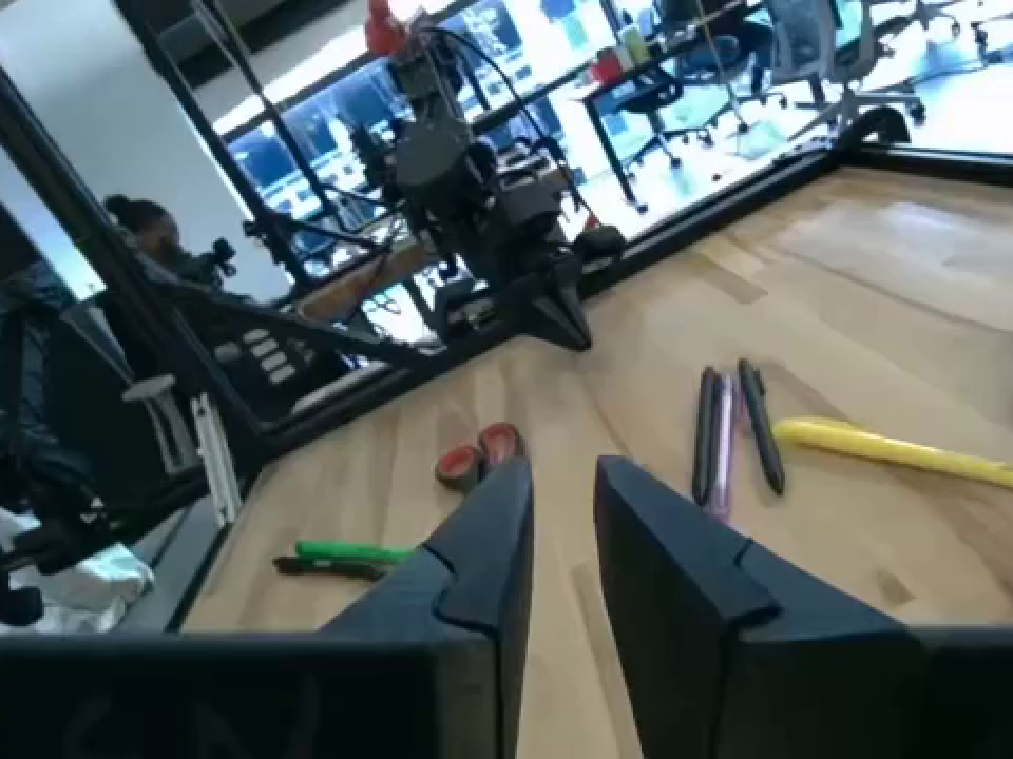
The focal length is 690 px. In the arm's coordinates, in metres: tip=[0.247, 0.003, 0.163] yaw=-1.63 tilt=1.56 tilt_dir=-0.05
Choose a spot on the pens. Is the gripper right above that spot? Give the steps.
Pens: pixel (724, 429)
Going straight down, the gripper lands: below the image
Error right in the image ≈ 0.042 m
Error up in the image ≈ 0.282 m
Image right, in the arm's axes = (cos(yaw), sin(yaw)) = (cos(-1.63), sin(-1.63)) = (-0.059, -0.998)
Image up, in the arm's axes = (-sin(yaw), cos(yaw)) = (0.998, -0.059)
Move = error right × image right + error up × image up = 0.042 × (-0.059, -0.998) + 0.282 × (0.998, -0.059) = (0.279, -0.059) m
New position = tip + move = (0.247, 0.003) + (0.279, -0.059) = (0.526, -0.056) m
Length of the move = √(0.279² + (-0.059)²) = 0.285 m
Lined up (within 0.02 m)? 0.285 ≥ 0.02, so no
